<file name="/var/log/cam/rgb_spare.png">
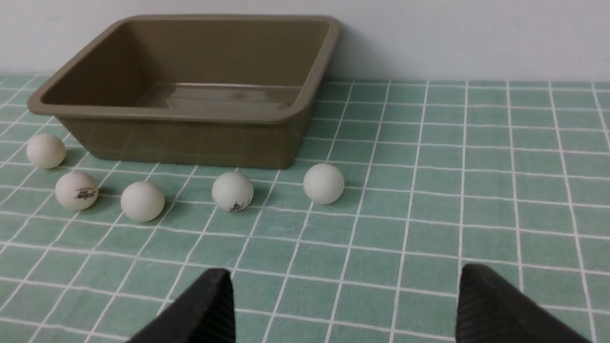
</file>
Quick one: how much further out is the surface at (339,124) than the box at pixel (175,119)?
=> 111 millimetres, approximately.
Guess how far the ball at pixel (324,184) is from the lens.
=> Somewhere near 499 millimetres.
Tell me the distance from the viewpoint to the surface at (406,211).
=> About 501 millimetres.
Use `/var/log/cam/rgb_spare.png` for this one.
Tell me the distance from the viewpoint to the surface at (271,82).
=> Looks like 703 millimetres.
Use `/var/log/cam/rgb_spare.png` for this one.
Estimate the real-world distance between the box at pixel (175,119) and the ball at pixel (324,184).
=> It's about 157 millimetres.
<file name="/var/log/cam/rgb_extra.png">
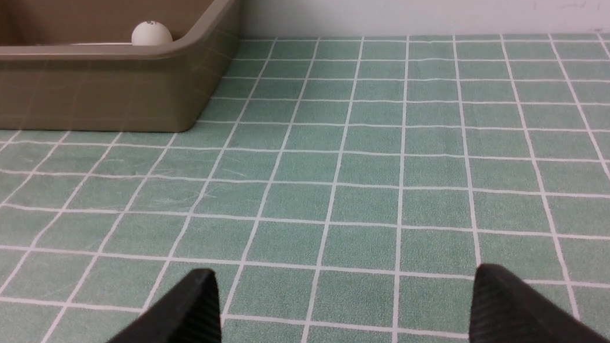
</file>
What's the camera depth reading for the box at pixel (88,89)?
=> Somewhere near 426 millimetres.
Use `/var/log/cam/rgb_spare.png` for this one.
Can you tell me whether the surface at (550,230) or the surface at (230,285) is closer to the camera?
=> The nearer one is the surface at (230,285).
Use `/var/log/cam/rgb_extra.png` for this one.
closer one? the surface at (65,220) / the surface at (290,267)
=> the surface at (290,267)
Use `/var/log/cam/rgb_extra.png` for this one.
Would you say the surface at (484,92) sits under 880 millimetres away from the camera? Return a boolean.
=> true
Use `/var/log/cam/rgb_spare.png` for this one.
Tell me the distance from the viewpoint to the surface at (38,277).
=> The depth is 499 millimetres.
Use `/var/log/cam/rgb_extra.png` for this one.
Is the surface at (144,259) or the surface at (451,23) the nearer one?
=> The surface at (144,259), I think.
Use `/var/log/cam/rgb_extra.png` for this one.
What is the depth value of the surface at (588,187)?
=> It's roughly 358 millimetres from the lens.
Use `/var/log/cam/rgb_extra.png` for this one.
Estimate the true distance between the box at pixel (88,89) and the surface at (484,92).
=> They're about 333 millimetres apart.
